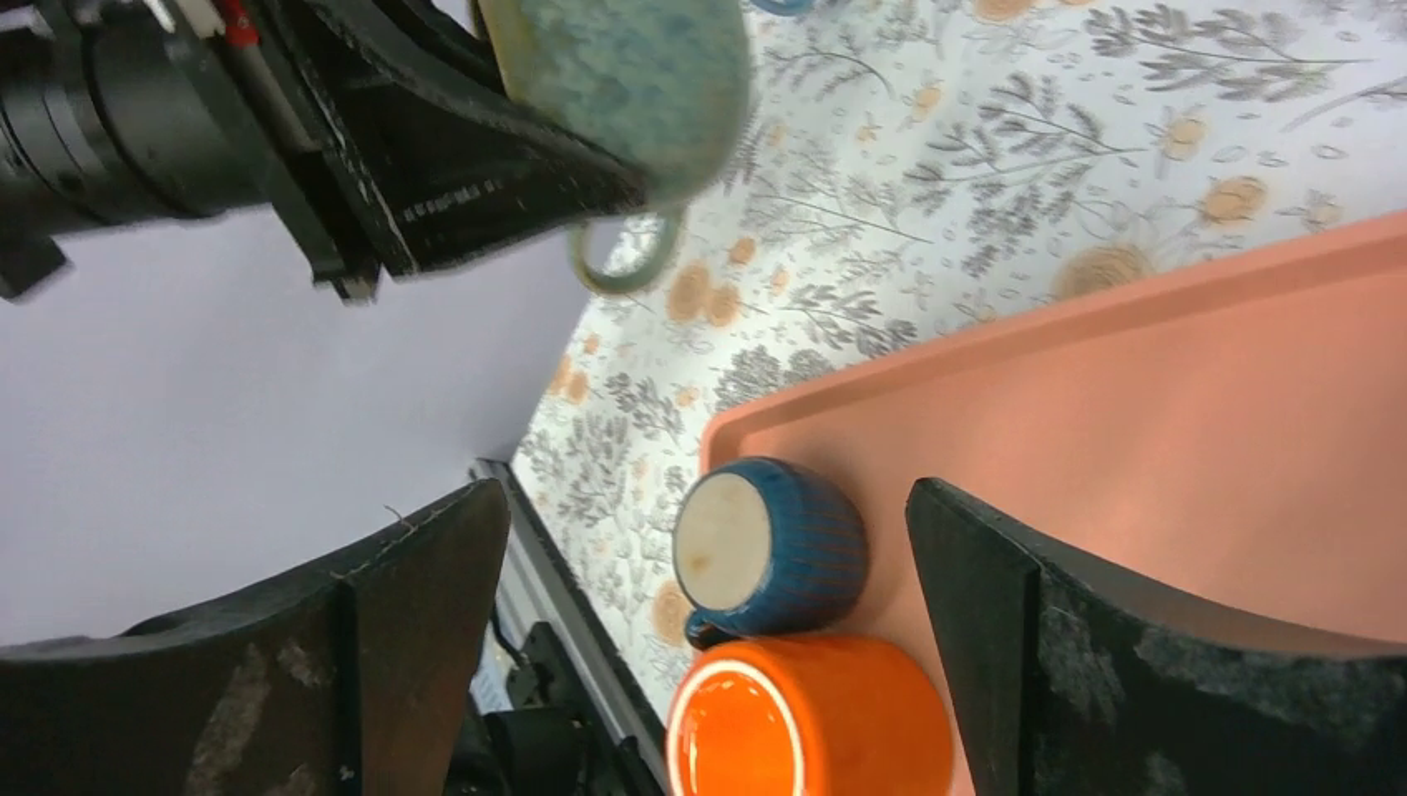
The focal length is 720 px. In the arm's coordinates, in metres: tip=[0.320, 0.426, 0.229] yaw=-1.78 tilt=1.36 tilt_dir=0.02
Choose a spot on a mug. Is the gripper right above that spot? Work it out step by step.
Mug: pixel (614, 75)
Where the gripper would land: (1094, 590)
Gap right in the image ≈ -0.032 m
Gap up in the image ≈ 0.135 m
Image right, in the arm's axes = (cos(yaw), sin(yaw)) = (cos(-1.78), sin(-1.78)) = (-0.208, -0.978)
Image up, in the arm's axes = (-sin(yaw), cos(yaw)) = (0.978, -0.208)
Move = gap right × image right + gap up × image up = -0.032 × (-0.208, -0.978) + 0.135 × (0.978, -0.208) = (0.139, 0.003) m
New position = tip + move = (0.320, 0.426) + (0.139, 0.003) = (0.459, 0.429) m
Length of the move = √(0.139² + 0.003²) = 0.139 m
Lined up (within 0.02 m)? 0.139 ≥ 0.02, so no
